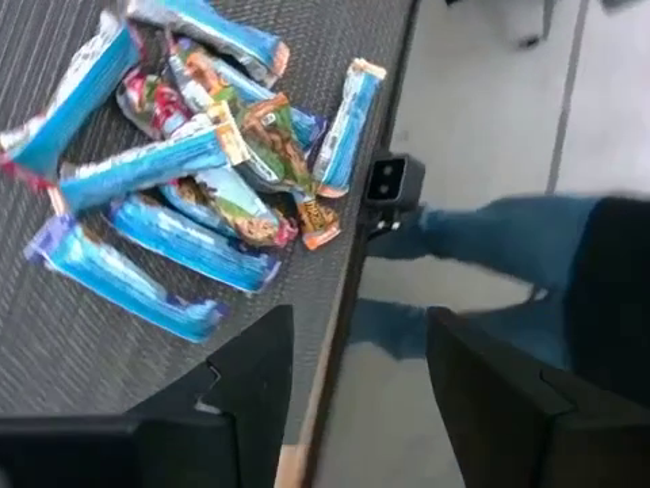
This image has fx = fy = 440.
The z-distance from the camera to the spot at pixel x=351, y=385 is 4.8ft.
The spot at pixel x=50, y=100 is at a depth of 0.9ft.
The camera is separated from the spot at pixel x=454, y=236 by 3.0ft.
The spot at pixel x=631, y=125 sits 8.0ft from the camera.
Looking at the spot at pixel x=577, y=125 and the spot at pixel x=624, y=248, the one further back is the spot at pixel x=577, y=125.
